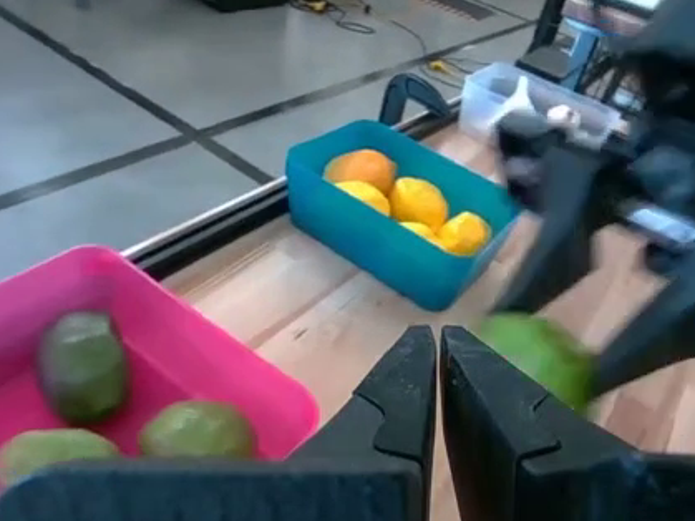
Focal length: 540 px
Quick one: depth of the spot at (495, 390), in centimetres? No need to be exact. 7 cm.
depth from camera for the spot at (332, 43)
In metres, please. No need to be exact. 3.35 m.
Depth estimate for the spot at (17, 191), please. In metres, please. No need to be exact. 1.83 m.
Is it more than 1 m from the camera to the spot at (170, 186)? Yep.
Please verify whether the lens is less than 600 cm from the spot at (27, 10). Yep.
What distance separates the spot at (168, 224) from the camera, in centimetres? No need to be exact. 181 cm.
